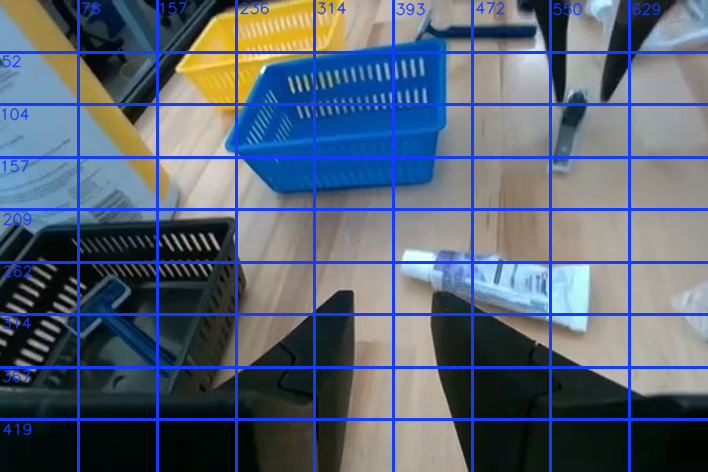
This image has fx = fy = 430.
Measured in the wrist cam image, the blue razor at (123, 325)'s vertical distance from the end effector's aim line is 87 mm down.
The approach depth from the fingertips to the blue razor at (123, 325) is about 136 mm.
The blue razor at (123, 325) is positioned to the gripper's left.
